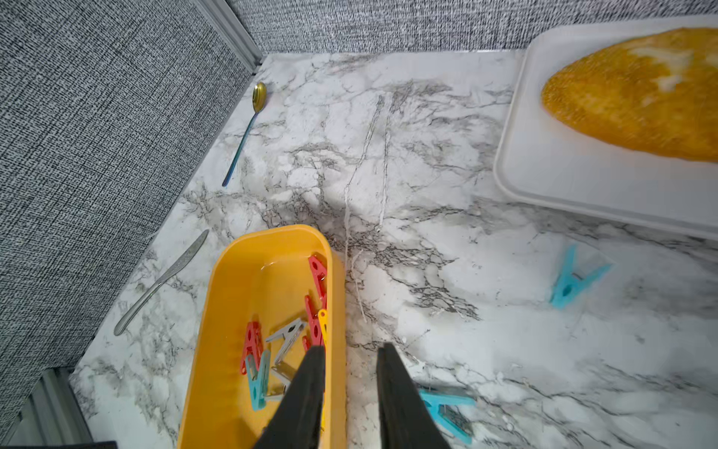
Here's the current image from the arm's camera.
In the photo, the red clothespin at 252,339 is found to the left of the gripper.
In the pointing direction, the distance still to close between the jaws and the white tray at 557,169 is 8 in.
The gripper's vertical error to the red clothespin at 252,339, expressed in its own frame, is 7 in down.
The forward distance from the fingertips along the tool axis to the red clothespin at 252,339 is 6 in.
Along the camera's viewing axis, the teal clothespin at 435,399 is 9 in out.
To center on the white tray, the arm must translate right.
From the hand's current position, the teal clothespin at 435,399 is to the right.
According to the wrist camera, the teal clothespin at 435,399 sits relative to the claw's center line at 6 in down.
